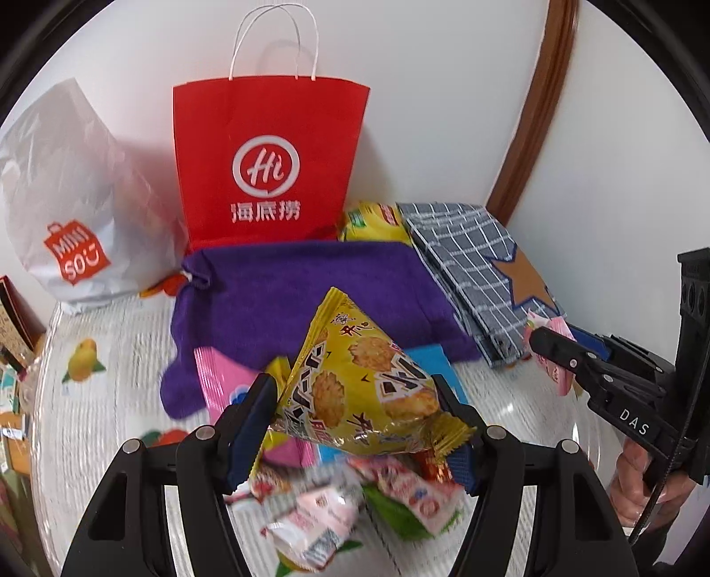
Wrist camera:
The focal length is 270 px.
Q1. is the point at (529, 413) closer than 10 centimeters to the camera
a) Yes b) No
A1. b)

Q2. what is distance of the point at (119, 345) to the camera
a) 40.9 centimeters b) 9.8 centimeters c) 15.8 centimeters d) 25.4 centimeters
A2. d)

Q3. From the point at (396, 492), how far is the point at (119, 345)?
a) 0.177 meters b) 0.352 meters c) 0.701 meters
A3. b)

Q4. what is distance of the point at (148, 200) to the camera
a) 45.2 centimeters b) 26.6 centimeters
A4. b)

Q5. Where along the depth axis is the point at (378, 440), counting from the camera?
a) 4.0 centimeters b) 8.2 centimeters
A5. b)

